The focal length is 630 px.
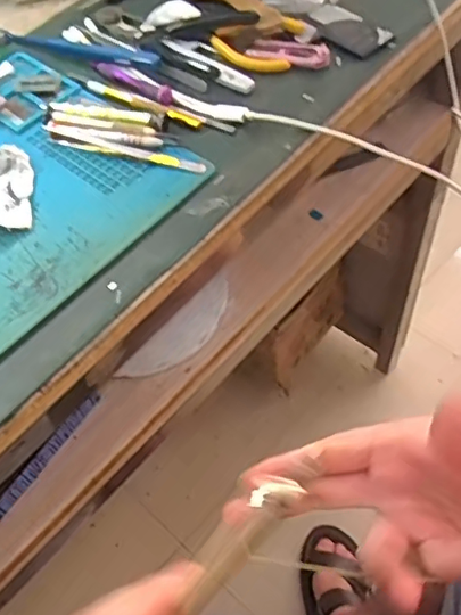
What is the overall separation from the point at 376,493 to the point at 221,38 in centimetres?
39.4

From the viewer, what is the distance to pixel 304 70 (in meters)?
0.517

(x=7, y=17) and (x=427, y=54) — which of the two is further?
(x=7, y=17)

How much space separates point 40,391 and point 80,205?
14.9cm

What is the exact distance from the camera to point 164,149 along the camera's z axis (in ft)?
1.572

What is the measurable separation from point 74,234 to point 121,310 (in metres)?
0.075

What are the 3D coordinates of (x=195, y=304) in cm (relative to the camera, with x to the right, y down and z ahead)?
(-3.2, -0.2, 56.8)

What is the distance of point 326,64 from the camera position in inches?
20.12

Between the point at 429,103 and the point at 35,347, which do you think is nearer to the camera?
the point at 35,347

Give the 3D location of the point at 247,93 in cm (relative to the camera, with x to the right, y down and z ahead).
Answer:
(1.3, -17.1, 51.4)

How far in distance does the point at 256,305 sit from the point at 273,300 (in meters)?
0.017

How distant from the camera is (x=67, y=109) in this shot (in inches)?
19.87

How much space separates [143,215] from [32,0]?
0.321 meters

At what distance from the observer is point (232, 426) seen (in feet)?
3.921

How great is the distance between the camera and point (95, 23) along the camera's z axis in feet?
1.882

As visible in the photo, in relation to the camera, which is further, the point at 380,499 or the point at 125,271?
the point at 125,271

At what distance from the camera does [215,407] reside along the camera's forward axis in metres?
1.193

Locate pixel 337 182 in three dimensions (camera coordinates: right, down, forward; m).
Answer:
(0.106, -0.124, 0.643)

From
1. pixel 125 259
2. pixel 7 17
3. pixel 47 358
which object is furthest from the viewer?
pixel 7 17

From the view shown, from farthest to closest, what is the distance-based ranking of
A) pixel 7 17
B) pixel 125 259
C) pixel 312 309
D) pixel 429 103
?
pixel 312 309
pixel 429 103
pixel 7 17
pixel 125 259

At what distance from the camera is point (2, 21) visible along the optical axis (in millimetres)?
615

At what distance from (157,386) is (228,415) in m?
0.675

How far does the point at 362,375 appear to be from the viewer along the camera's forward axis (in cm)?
121.4
